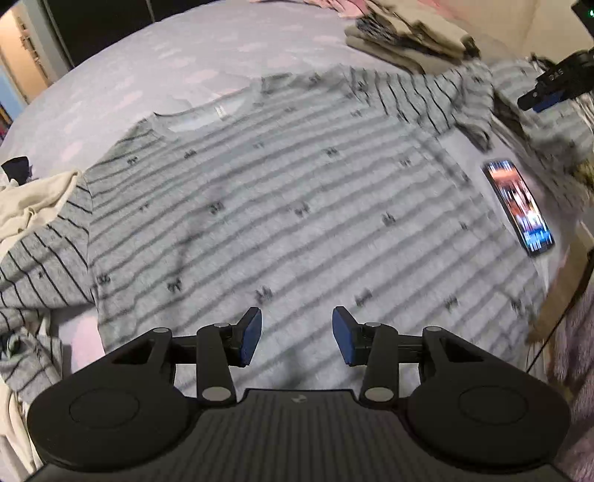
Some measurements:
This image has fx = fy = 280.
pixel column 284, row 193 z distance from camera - 32.8 cm
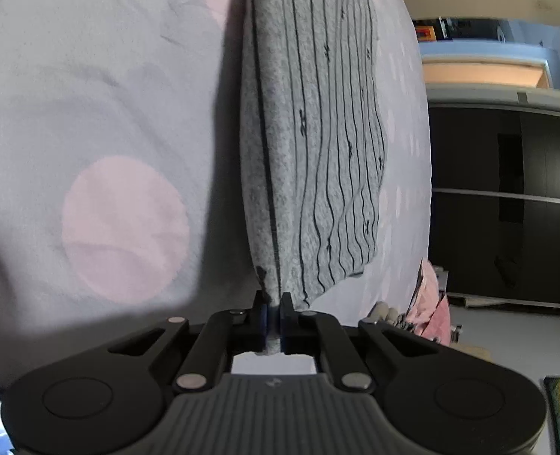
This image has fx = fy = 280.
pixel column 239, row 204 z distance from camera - 17.5 cm
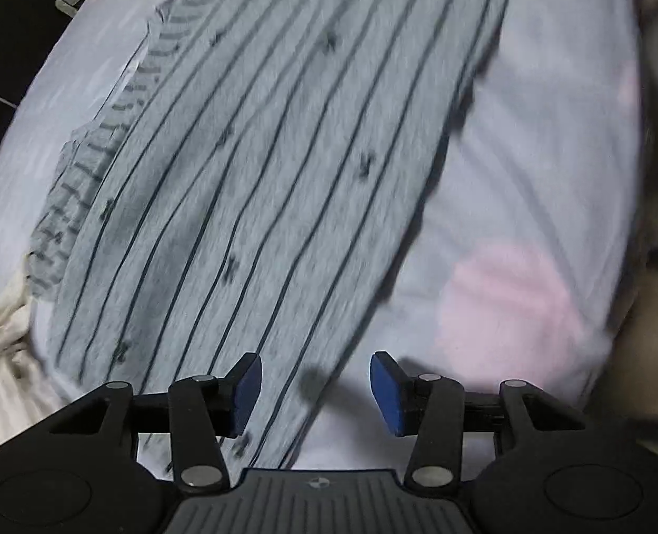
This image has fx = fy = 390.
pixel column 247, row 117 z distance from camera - 25.6 cm
